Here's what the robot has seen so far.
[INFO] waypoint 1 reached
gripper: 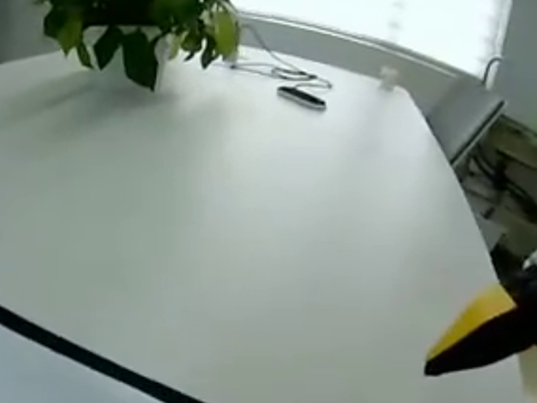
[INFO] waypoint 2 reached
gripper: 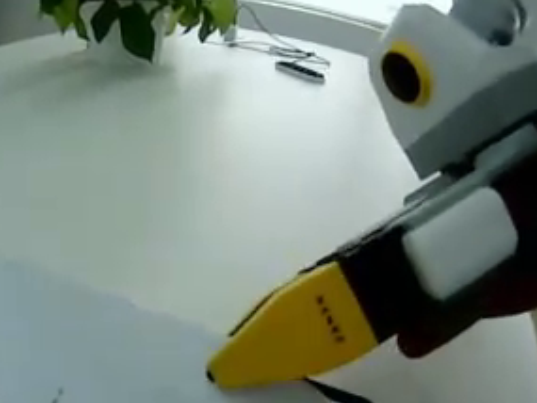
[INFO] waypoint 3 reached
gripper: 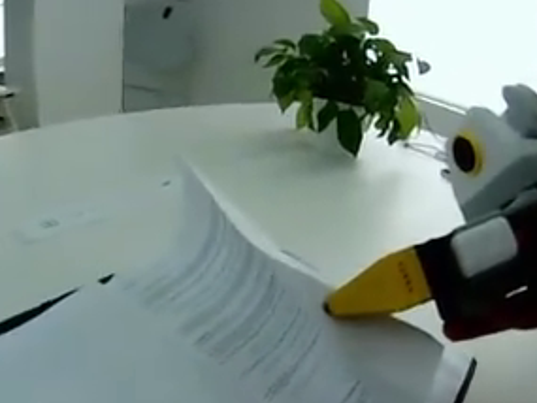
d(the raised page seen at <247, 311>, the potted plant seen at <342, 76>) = 0.68 metres
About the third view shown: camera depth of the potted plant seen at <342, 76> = 0.85 metres
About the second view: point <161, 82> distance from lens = 0.58 metres
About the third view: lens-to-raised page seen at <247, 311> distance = 0.32 metres
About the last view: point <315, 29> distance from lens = 2.54 metres
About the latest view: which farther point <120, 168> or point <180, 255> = point <120, 168>
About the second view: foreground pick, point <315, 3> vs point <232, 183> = point <232, 183>
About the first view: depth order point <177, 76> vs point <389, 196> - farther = point <177, 76>
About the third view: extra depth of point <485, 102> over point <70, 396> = 1.90 metres
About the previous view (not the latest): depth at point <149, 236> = 0.23 metres
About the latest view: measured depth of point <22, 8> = 2.17 metres
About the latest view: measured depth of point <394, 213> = 0.64 metres
